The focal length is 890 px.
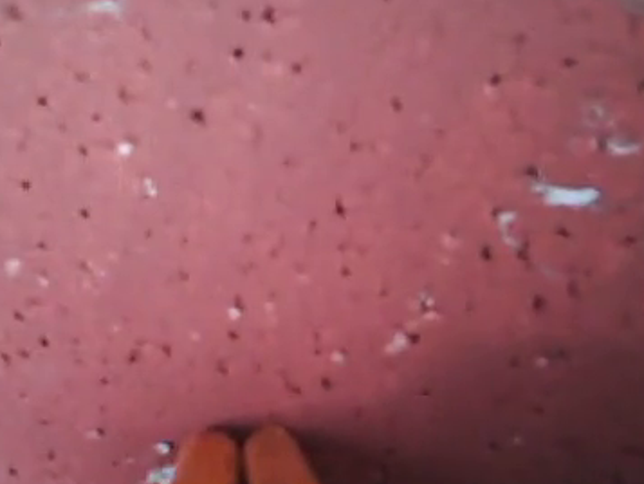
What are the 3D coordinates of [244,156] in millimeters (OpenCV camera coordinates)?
(-9, -10, 103)

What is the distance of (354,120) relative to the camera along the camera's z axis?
0.100 m

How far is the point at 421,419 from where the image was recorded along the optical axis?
0.114 m

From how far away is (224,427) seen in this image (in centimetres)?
11.8

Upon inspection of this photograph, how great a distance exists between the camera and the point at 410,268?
10.6 cm

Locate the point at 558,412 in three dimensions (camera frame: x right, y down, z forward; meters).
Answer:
(0.029, 0.021, 0.112)

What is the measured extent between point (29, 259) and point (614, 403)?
0.074 meters

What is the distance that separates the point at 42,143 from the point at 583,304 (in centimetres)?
6.6

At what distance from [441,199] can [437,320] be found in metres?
0.015

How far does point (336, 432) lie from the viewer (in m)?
0.116

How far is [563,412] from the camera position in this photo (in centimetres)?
11.1

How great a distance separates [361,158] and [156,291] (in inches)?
1.23

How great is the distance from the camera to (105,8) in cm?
9.8

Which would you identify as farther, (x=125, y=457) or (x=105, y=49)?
(x=125, y=457)

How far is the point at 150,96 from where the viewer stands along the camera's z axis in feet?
0.332

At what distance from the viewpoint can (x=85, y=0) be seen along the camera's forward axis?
0.321 ft

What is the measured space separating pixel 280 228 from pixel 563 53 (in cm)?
3.6

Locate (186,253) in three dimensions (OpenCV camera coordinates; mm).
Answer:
(-17, 1, 108)

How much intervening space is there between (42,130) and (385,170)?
4.1 centimetres
